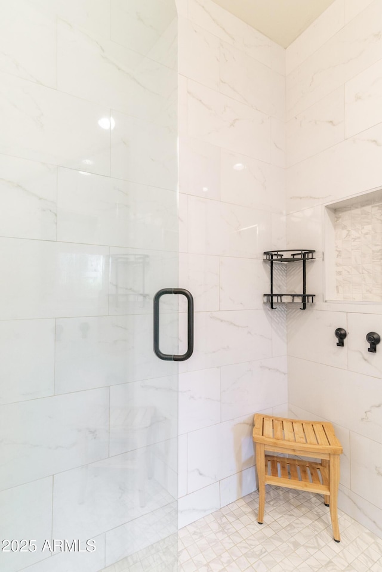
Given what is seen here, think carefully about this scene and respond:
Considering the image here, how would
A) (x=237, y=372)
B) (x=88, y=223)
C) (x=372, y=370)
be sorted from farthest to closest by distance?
(x=237, y=372) > (x=372, y=370) > (x=88, y=223)

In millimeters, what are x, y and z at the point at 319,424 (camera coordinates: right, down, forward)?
(643, 692, 1381)

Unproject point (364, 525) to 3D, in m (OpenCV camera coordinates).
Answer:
(0.78, 1.07, 1.24)

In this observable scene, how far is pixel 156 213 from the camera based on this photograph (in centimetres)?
102

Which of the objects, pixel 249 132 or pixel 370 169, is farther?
pixel 249 132

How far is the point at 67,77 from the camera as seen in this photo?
30.6 inches

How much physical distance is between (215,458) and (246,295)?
0.83m

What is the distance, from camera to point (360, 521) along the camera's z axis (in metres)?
1.25

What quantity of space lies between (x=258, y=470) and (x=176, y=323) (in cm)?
80

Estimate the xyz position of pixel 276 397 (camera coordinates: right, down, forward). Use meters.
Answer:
(0.49, 0.65, 1.60)

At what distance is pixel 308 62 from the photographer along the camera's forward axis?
1550 millimetres

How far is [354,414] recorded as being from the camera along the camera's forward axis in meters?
1.30

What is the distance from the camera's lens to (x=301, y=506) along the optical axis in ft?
4.47

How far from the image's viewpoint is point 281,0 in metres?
1.41

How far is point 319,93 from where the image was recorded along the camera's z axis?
1.48m

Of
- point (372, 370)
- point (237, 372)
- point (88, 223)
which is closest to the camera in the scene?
point (88, 223)

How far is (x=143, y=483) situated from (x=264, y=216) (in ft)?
4.50

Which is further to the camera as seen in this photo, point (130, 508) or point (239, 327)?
point (239, 327)

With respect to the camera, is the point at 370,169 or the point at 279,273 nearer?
the point at 370,169

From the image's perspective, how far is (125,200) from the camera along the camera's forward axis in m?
0.89

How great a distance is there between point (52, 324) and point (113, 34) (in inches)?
35.7

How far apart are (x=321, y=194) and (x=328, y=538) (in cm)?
159

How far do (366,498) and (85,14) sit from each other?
82.9 inches
